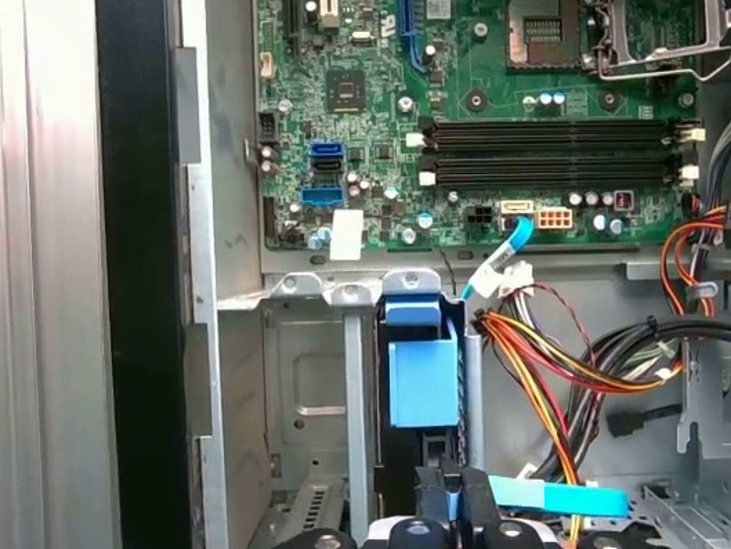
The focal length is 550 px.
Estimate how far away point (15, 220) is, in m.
0.315
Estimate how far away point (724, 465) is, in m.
0.291
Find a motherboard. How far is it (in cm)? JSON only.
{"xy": [434, 103], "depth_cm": 29.9}
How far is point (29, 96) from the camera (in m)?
0.312
